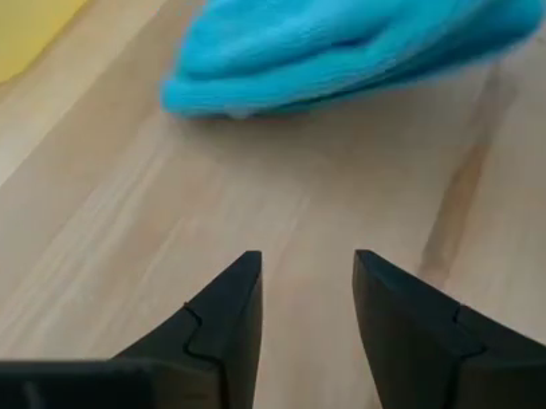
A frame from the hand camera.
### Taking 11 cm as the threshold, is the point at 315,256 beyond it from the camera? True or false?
true

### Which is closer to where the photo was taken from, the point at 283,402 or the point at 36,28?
the point at 283,402

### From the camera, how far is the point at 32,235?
18.6 cm

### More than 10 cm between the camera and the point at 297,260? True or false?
true

